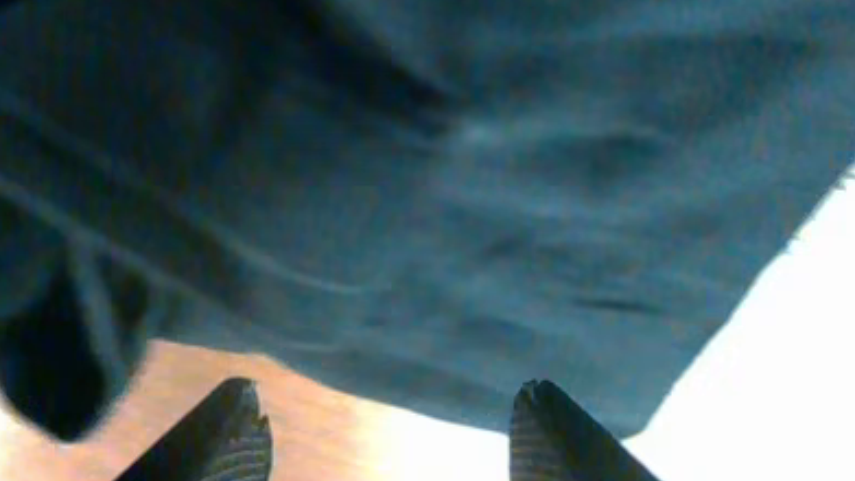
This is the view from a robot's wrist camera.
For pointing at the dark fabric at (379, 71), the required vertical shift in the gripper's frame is up.
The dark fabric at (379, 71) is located 5cm from the end effector's fingertips.
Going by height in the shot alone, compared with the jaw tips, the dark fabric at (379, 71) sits higher.
